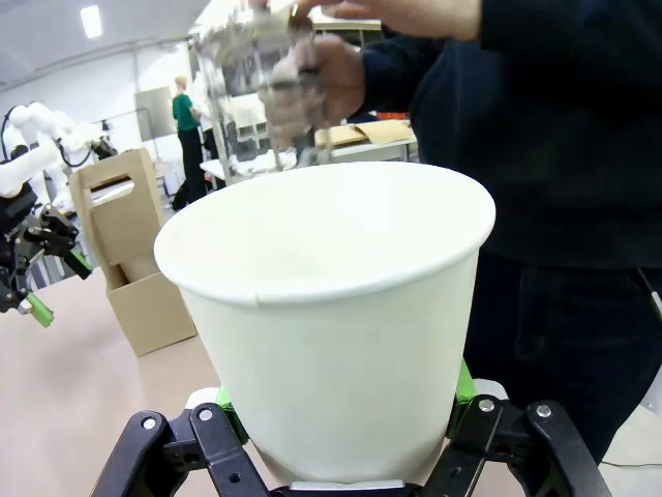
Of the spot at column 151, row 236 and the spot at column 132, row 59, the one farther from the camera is the spot at column 132, row 59.
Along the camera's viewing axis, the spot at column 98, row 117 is 496.9 centimetres out.
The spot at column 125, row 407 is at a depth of 32.4 centimetres.
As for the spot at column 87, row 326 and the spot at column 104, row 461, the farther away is the spot at column 87, row 326.
